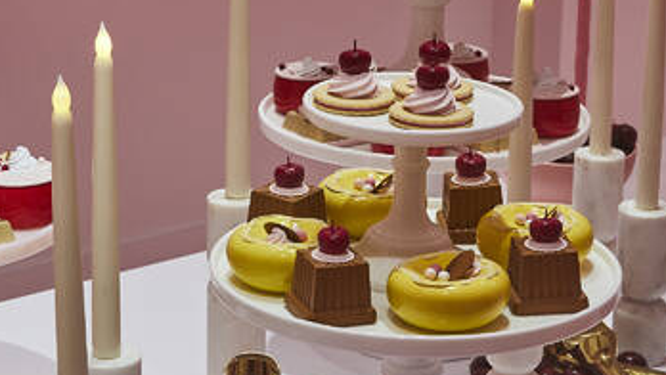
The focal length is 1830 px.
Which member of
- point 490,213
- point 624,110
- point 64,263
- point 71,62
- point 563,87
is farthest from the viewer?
point 624,110

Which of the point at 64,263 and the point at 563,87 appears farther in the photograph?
the point at 563,87

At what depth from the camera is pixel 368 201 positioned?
6.11ft

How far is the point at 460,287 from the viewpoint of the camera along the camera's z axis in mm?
1599

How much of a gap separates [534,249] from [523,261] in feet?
0.06

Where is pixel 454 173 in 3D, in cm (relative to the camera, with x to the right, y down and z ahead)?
(13, -2, 198)

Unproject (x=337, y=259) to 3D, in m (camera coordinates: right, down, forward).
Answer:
(0.00, 0.06, 1.62)

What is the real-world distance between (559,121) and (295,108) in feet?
1.10

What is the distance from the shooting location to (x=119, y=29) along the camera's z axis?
3.23 m

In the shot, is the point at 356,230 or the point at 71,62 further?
the point at 71,62

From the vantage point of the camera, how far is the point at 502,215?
1814mm

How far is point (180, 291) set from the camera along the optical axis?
2.42 metres

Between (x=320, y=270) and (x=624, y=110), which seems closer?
(x=320, y=270)

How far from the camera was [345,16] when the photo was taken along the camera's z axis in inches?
140

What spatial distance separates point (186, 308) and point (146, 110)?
3.32 ft

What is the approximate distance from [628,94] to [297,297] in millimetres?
2378

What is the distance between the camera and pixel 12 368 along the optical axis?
7.20 feet

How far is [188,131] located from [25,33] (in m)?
0.43

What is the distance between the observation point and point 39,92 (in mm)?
3145

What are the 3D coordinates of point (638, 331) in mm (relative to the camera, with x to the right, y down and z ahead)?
(371, 176, 2236)

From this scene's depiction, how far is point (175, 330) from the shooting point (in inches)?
90.6

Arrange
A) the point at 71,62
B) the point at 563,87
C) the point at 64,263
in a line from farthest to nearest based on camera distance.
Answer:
the point at 71,62 > the point at 563,87 > the point at 64,263

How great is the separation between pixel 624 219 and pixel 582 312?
0.55m
